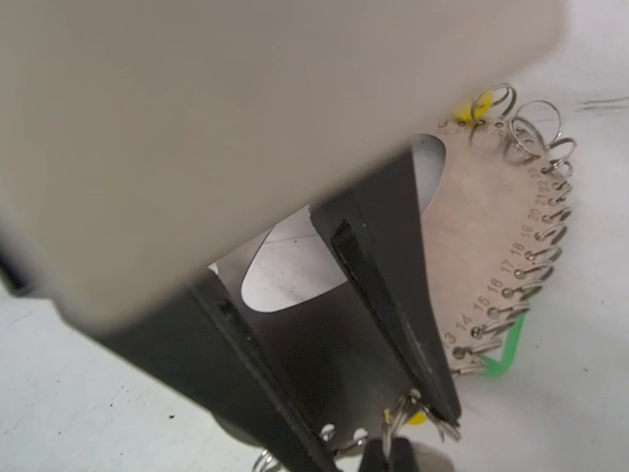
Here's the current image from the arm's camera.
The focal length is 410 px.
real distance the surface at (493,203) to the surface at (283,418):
12 centimetres
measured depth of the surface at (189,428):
20 centimetres
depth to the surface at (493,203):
17 centimetres
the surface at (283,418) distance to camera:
10 centimetres
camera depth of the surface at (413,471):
8 centimetres
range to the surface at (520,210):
17 centimetres
